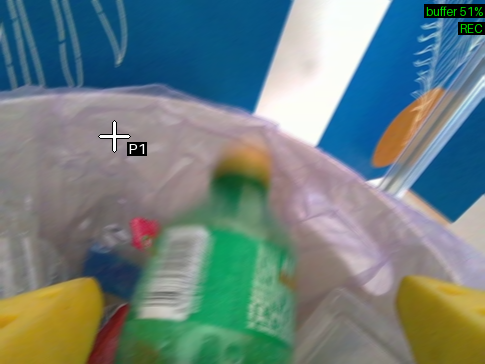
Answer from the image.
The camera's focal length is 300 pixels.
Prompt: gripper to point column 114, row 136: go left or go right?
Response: Left.

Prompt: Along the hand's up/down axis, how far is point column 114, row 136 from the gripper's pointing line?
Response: Up 1.3 cm.

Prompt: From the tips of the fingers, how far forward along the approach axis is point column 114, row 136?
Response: 12.2 cm.

